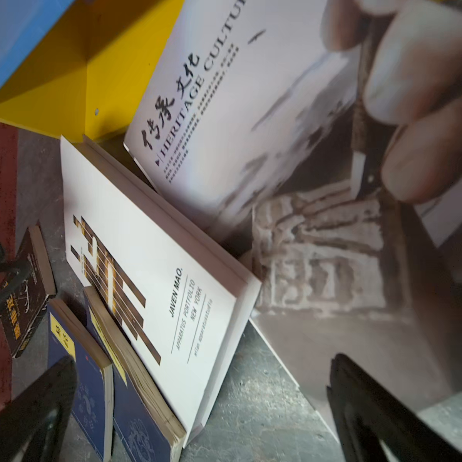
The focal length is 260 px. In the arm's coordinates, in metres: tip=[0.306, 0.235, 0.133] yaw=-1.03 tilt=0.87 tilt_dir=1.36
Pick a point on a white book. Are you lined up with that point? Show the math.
White book: at (179, 292)
Spot straight below the gripper: (288, 326)
Error right in the picture ≈ -0.066 m
Error up in the picture ≈ 0.014 m
Picture right, in the arm's axes = (cos(yaw), sin(yaw)) = (cos(-1.03), sin(-1.03)) = (0.515, -0.857)
Picture up, in the arm's axes = (-sin(yaw), cos(yaw)) = (0.857, 0.515)
Move = error right × picture right + error up × picture up = -0.066 × (0.515, -0.857) + 0.014 × (0.857, 0.515) = (-0.022, 0.064) m
Target = tip + move = (0.306, 0.235) + (-0.022, 0.064) = (0.284, 0.299) m
Length of the move = √((-0.022)² + 0.064²) = 0.068 m
Lined up (within 0.02 m)? 0.068 ≥ 0.02, so no
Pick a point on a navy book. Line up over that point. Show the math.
Navy book: at (71, 340)
Spot straight below the gripper: (288, 326)
Error right in the picture ≈ -0.307 m
Error up in the picture ≈ -0.076 m
Picture right, in the arm's axes = (cos(yaw), sin(yaw)) = (cos(-1.03), sin(-1.03)) = (0.515, -0.857)
Picture up, in the arm's axes = (-sin(yaw), cos(yaw)) = (0.857, 0.515)
Move = error right × picture right + error up × picture up = -0.307 × (0.515, -0.857) + (-0.076) × (0.857, 0.515) = (-0.223, 0.224) m
Target = tip + move = (0.306, 0.235) + (-0.223, 0.224) = (0.083, 0.459) m
Length of the move = √((-0.223)² + 0.224²) = 0.316 m
Lined up before the move (within 0.02 m)? 0.316 ≥ 0.02, so no
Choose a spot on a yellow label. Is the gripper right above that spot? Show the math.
Yellow label: at (97, 324)
Spot straight below the gripper: (288, 326)
Error right in the picture ≈ -0.237 m
Error up in the picture ≈ -0.042 m
Picture right, in the arm's axes = (cos(yaw), sin(yaw)) = (cos(-1.03), sin(-1.03)) = (0.515, -0.857)
Picture up, in the arm's axes = (-sin(yaw), cos(yaw)) = (0.857, 0.515)
Move = error right × picture right + error up × picture up = -0.237 × (0.515, -0.857) + (-0.042) × (0.857, 0.515) = (-0.158, 0.181) m
Target = tip + move = (0.306, 0.235) + (-0.158, 0.181) = (0.148, 0.416) m
Length of the move = √((-0.158)² + 0.181²) = 0.240 m
Lined up (within 0.02 m)? 0.240 ≥ 0.02, so no
